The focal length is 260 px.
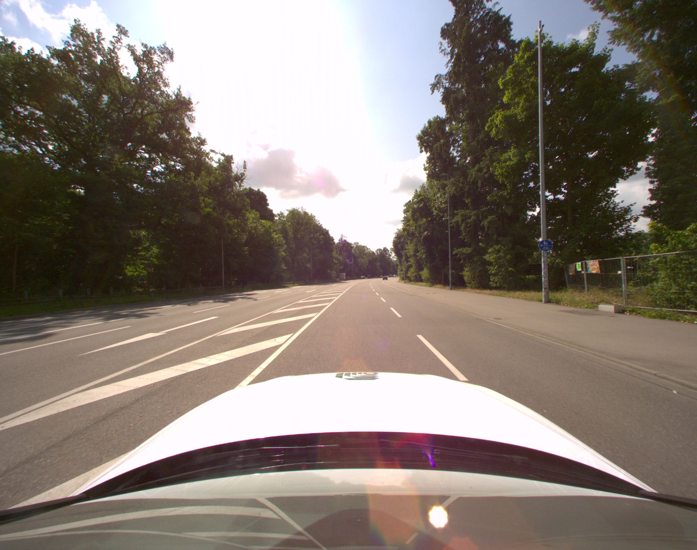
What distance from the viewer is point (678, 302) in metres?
8.12

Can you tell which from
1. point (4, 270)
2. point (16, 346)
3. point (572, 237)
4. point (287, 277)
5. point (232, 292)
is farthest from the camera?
point (287, 277)

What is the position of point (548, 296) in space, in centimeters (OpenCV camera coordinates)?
(1085, 125, 1452)

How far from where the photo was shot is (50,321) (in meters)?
9.78

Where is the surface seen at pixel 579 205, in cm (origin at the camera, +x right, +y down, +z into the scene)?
(1400, -413, 1613)

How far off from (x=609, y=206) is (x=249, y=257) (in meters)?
38.3

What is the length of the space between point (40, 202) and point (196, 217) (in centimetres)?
845

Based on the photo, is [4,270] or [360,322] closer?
[360,322]

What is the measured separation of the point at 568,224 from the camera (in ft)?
55.2

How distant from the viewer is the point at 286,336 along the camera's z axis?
6577 millimetres

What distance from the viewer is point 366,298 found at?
695 inches

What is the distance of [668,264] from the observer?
827 cm

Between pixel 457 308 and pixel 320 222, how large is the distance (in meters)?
62.0

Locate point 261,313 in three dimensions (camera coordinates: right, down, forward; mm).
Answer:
(-3768, 1617, 10699)

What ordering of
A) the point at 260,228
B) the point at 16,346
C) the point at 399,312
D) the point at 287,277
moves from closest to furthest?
the point at 16,346, the point at 399,312, the point at 260,228, the point at 287,277

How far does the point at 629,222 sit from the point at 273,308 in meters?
21.6

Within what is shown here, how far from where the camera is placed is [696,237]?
7.59 metres

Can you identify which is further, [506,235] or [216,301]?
[506,235]

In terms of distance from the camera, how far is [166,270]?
2760 cm

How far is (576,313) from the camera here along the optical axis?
981 centimetres

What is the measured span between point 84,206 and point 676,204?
1442 inches

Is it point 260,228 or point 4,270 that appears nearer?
point 4,270

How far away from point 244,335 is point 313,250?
63.1m
